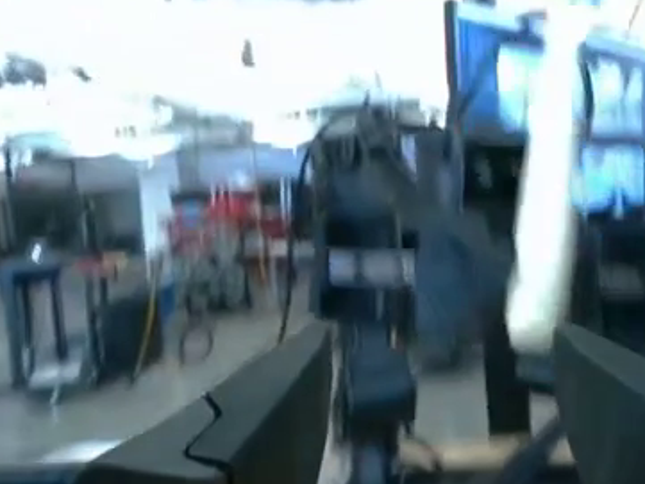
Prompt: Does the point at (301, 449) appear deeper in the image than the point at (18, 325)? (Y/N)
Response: N

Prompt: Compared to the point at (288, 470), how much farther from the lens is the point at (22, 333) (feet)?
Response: ~13.2 feet

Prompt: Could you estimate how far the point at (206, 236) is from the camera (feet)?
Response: ~15.3 feet

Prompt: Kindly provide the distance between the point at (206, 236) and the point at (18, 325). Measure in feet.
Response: ~4.6 feet

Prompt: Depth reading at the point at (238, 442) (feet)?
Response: ~0.2 feet

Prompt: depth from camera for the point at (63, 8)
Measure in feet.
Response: ~14.7 feet

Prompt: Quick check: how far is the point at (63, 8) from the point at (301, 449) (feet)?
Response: ~16.7 feet

